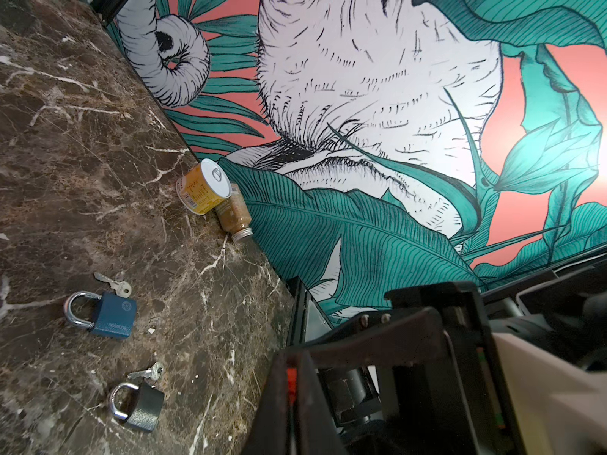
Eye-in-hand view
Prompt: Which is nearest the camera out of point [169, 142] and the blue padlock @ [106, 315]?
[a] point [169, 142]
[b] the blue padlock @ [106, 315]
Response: b

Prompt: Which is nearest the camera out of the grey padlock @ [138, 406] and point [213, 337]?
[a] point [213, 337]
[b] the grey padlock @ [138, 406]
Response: b

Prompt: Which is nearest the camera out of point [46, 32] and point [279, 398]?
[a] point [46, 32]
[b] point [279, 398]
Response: b

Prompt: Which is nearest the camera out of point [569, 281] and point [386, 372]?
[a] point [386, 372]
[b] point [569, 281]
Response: a

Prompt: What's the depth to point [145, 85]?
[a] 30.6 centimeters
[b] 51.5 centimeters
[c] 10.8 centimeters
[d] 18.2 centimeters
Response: b

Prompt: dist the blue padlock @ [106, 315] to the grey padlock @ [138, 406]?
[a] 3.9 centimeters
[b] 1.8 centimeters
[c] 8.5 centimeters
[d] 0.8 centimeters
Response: c

